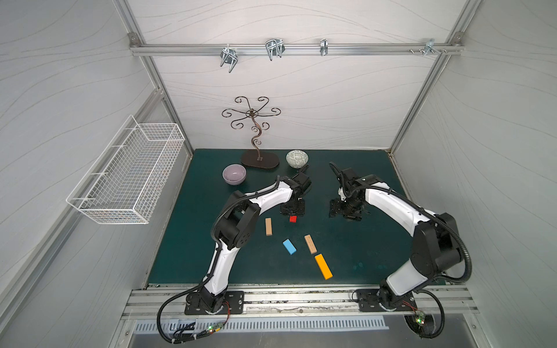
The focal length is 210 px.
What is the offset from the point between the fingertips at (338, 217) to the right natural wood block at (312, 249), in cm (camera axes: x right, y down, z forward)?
-10.8, 12.9, -1.5
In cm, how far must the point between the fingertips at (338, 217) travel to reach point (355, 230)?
11.0
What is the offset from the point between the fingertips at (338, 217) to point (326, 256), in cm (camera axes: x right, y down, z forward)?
-5.5, 15.5, -2.1
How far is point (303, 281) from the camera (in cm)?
80.0
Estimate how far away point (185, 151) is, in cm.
123.2
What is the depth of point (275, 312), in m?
0.736
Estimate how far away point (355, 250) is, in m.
0.882
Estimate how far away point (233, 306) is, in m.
0.741
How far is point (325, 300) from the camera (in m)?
0.767
